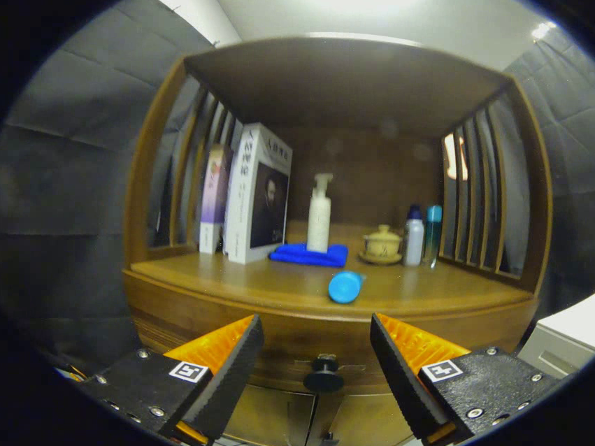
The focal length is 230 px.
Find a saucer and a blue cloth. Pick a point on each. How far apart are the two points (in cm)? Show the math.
Saucer: at (395, 258), depth ~ 40.2 cm
Blue cloth: at (292, 252), depth ~ 38.8 cm
Difference across the image ~ 18.8 cm
Depth difference = 40.2 - 38.8 = 1.4 cm
Straight-line distance = sqrt(difference across the image**2 + depth difference**2) = sqrt(18.8**2 + 1.4**2) = 18.9 cm
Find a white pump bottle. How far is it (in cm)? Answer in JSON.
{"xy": [320, 203], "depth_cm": 43.3}
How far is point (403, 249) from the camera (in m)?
0.414
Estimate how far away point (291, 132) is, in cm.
53.9
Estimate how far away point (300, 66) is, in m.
0.277
